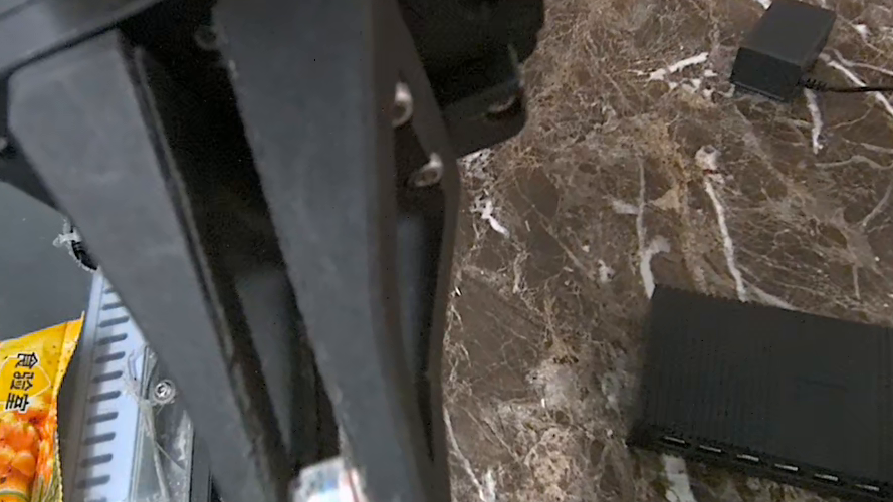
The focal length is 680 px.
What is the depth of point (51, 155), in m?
0.092
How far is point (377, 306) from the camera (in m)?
0.085
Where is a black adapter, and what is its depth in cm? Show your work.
Position in the image: (779, 51)
Edge pixels: (757, 93), (804, 3)
Size in the image = sqrt((804 - 757)^2 + (93 - 3)^2) = 102 px
Real size: about 5.5 cm
Depth = focal length * real size / size in the image = 680 * 5.5 / 102 = 36.7 cm
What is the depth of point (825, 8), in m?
0.421
